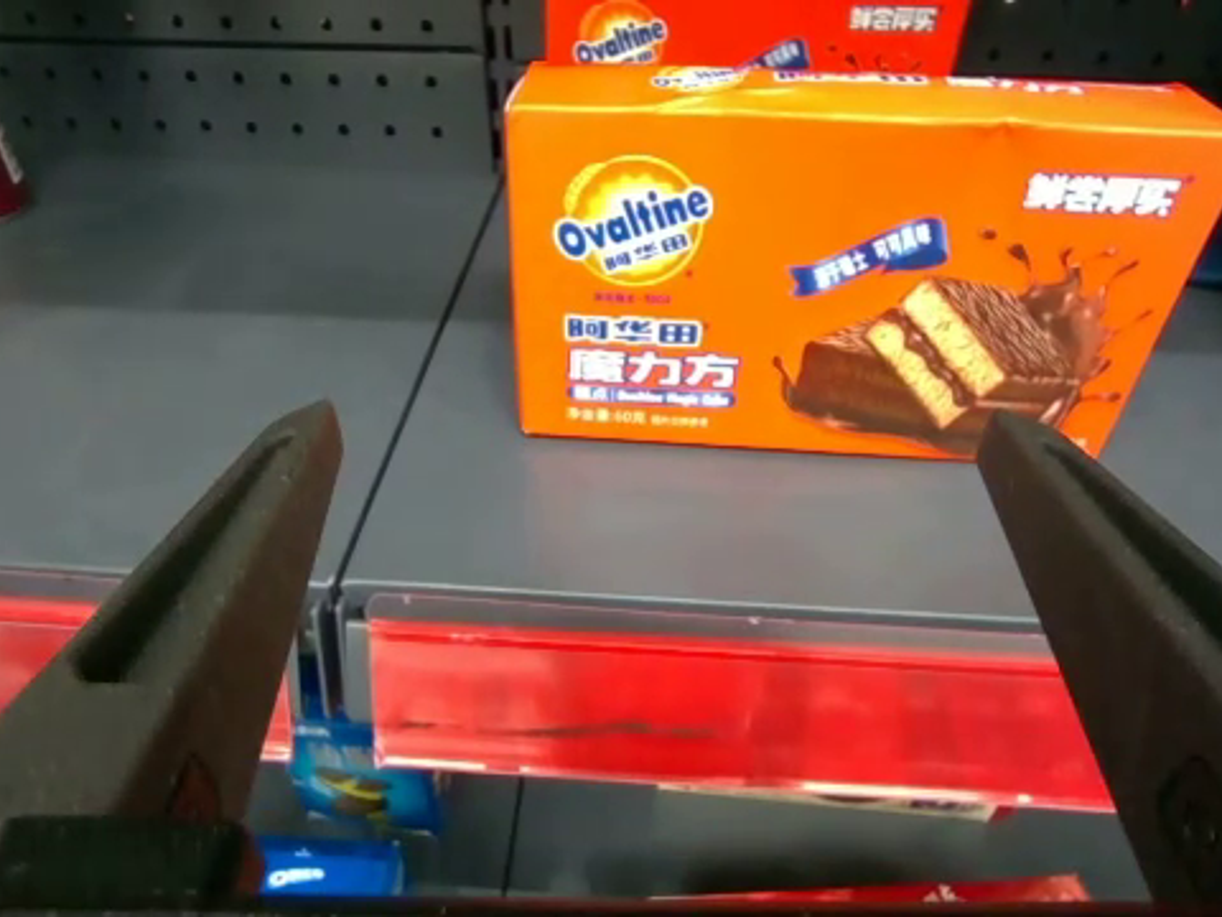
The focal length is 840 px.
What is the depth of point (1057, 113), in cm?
21.7
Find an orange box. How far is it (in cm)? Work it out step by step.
Position in the image: (866, 255)
Edges: (512, 251), (1184, 276)
Size in pixels = √((1184 − 512)² + (276 − 251)²) = 672 px
Physical size ≈ 18.8 cm
Distance = focal length × physical size / size in pixels = 840 × 18.8 / 672 = 23.5 cm
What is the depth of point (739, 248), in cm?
23.8
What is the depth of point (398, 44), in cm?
43.0
